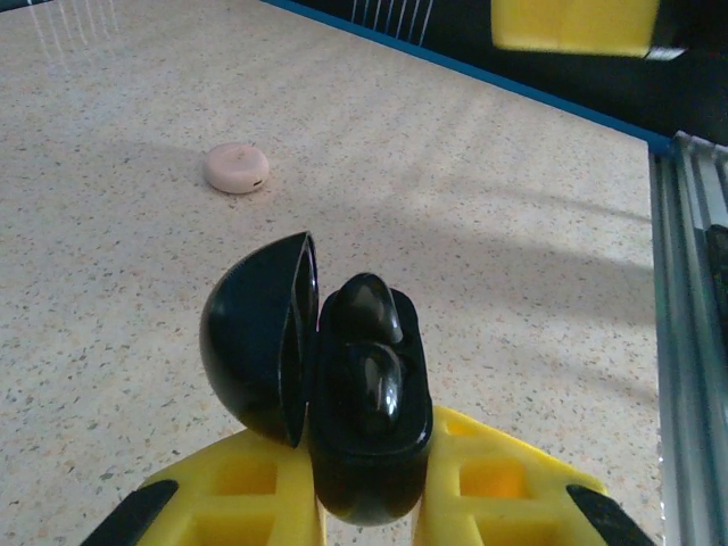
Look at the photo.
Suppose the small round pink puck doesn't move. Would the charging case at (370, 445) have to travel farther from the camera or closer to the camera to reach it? farther
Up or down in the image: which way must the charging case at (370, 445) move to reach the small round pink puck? up
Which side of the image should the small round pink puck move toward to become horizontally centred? right
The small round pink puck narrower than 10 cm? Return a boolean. true
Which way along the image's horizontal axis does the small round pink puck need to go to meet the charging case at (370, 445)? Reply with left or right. right
